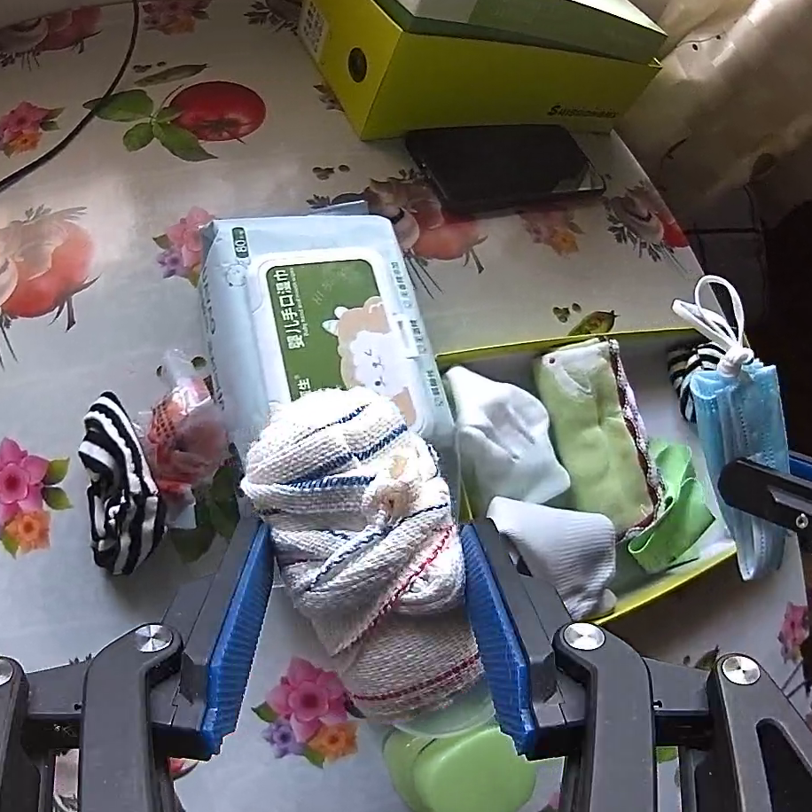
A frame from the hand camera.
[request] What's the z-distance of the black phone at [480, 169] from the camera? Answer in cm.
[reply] 36.3
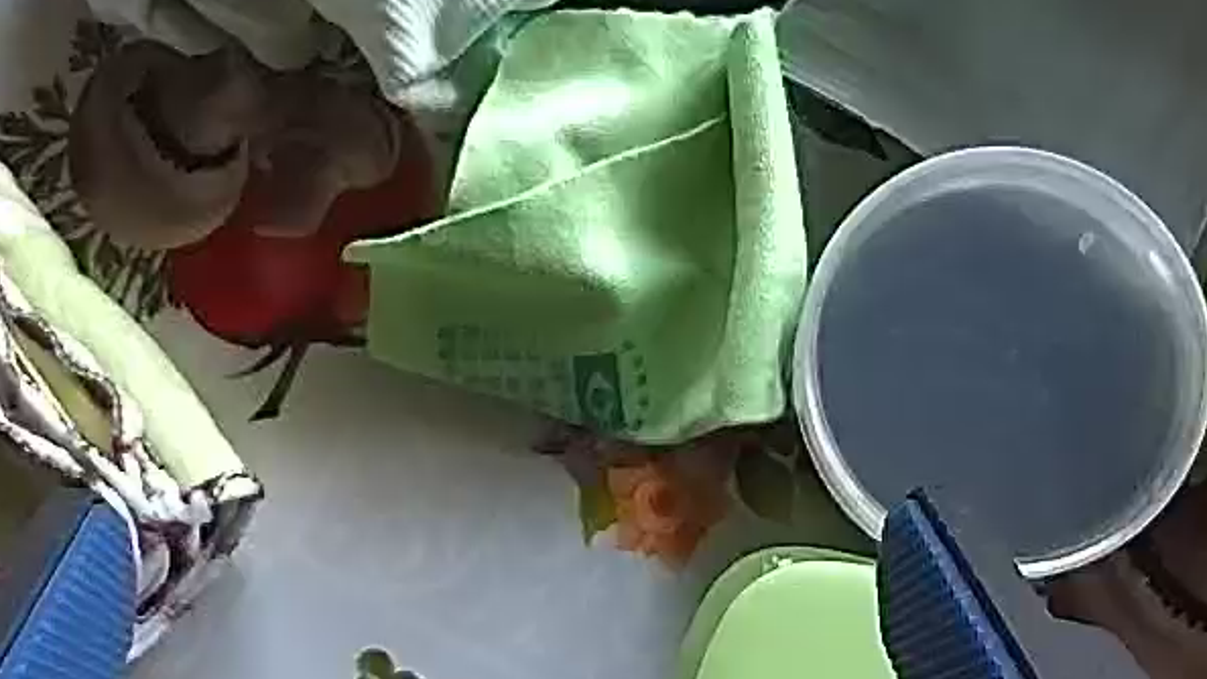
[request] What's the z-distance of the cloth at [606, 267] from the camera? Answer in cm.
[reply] 23.7
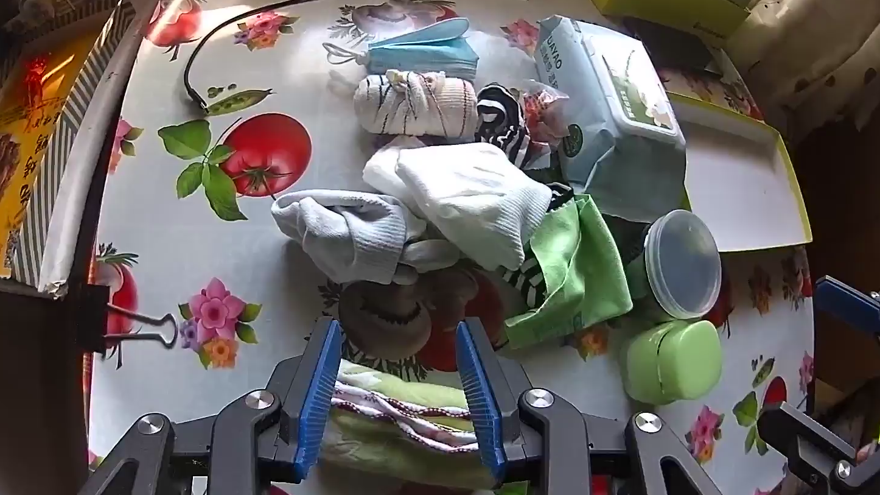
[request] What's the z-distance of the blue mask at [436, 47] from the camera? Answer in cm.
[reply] 25.9
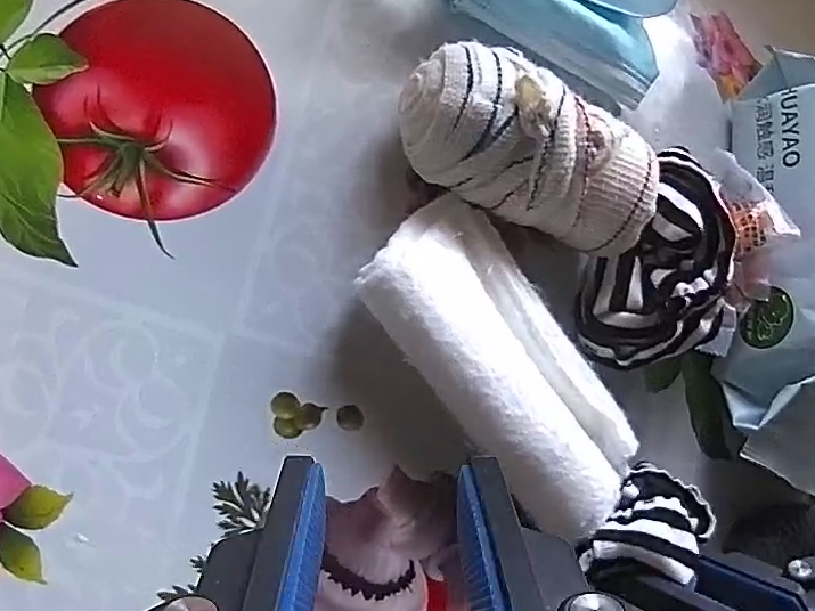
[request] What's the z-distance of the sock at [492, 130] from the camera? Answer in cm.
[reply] 18.1
